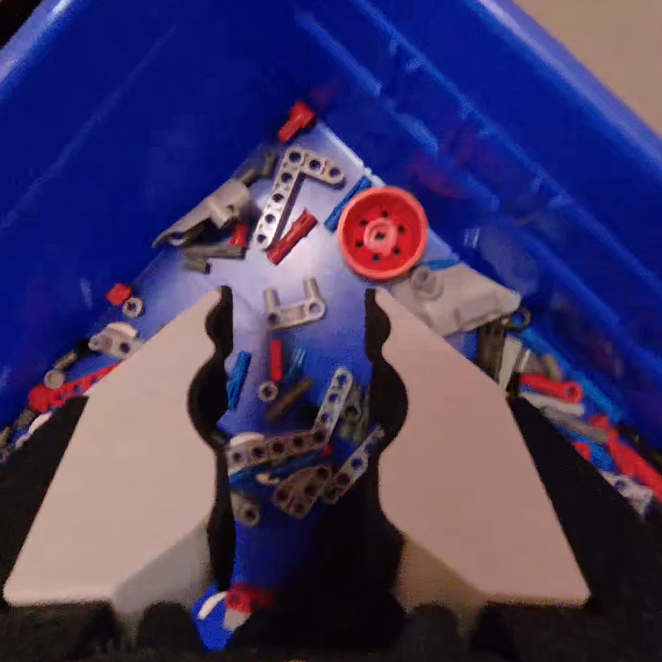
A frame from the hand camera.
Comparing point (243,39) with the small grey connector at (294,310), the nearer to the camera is point (243,39).
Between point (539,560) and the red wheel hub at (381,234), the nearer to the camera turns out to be point (539,560).
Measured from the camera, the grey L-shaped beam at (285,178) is 0.195 m away.
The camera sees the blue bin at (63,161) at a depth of 0.125 m.
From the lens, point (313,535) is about 0.197 m away.
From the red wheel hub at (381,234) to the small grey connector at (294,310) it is 0.043 m.
